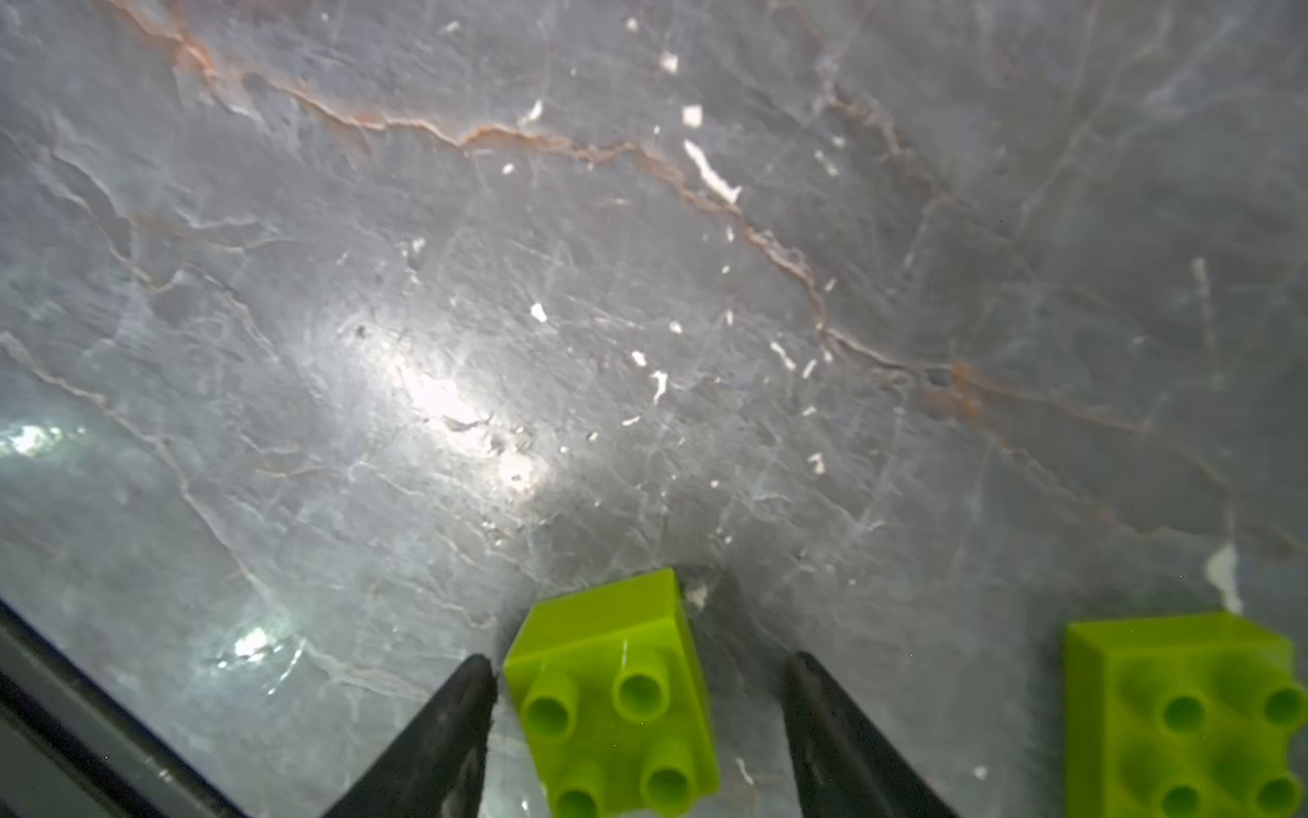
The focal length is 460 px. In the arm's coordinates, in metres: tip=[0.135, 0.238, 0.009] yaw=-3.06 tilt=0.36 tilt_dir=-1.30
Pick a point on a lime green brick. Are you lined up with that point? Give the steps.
Lime green brick: pixel (616, 701)
Going straight down, the gripper lands at: (644, 668)
Offset right in the picture ≈ -0.002 m
Offset up in the picture ≈ 0.008 m (measured in the arm's xy plane; from this camera angle, the point appears below the landing spot)
Picture right, in the arm's axes = (cos(yaw), sin(yaw)) = (cos(-3.06), sin(-3.06)) = (-0.997, -0.082)
Picture up, in the arm's axes = (-sin(yaw), cos(yaw)) = (0.082, -0.997)
Move = offset right × picture right + offset up × picture up = -0.002 × (-0.997, -0.082) + 0.008 × (0.082, -0.997) = (0.003, -0.008) m
New position = tip + move = (0.135, 0.238) + (0.003, -0.008) = (0.138, 0.230) m
Distance to move = √(0.003² + (-0.008)²) = 0.009 m
Lined up (within 0.02 m)? 0.009 < 0.02, so yes
